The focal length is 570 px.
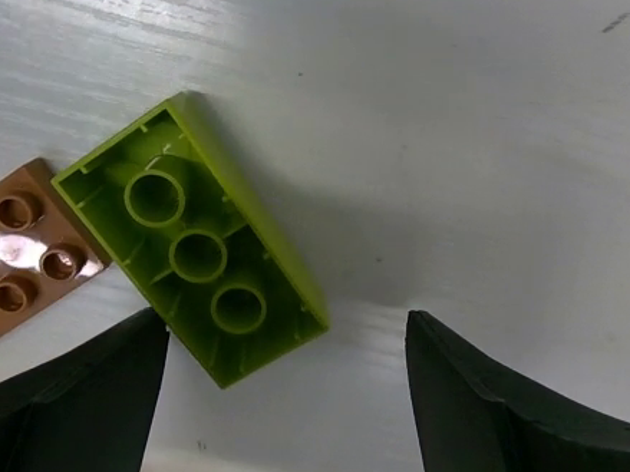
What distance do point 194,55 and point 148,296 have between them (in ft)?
0.187

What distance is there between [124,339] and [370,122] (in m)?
0.077

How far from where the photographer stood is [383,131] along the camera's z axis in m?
0.141

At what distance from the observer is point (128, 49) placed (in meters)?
0.131

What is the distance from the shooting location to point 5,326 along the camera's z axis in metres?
0.143

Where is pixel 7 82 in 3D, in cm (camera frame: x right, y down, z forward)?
(-7.2, -3.6, 13.1)

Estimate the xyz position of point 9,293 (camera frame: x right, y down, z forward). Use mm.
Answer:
(-77, 15, 140)

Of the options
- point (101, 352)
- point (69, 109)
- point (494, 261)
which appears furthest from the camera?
point (494, 261)

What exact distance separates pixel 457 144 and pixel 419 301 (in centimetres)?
4.4

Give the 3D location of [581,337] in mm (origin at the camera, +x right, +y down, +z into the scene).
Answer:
(78, 30, 164)

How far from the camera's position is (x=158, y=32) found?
13.0 centimetres

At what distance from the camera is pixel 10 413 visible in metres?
0.076

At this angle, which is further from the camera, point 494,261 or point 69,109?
point 494,261

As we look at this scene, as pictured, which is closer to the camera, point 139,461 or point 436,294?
point 139,461

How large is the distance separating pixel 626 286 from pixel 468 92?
0.074 m

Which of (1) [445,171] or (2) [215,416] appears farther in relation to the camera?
(2) [215,416]

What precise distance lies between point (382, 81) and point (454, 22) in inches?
0.83

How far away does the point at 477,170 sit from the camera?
0.477ft

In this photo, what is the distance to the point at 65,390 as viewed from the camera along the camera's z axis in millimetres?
88

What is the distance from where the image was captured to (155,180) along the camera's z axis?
0.127 m

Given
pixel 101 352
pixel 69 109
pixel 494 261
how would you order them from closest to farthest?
pixel 101 352, pixel 69 109, pixel 494 261

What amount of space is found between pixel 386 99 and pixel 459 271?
0.051m

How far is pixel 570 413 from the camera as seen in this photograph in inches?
3.12
